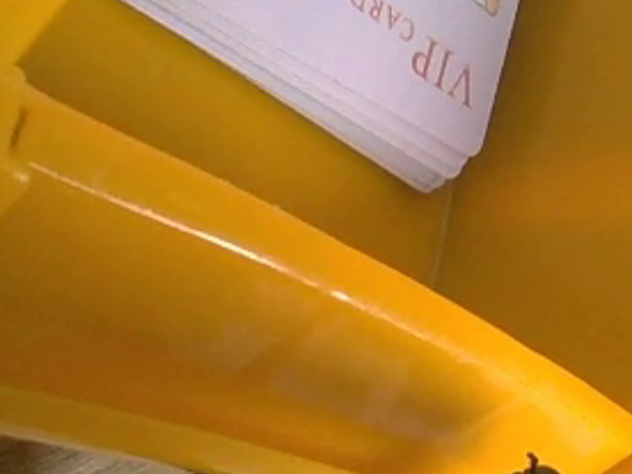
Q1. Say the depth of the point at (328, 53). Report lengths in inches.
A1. About 4.8 inches

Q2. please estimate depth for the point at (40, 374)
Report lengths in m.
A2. About 0.069 metres

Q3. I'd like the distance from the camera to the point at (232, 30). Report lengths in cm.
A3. About 11.2 centimetres

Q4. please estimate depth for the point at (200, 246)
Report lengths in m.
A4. About 0.065 metres

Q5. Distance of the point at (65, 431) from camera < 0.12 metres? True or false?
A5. True

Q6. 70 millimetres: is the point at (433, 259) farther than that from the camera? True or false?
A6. True

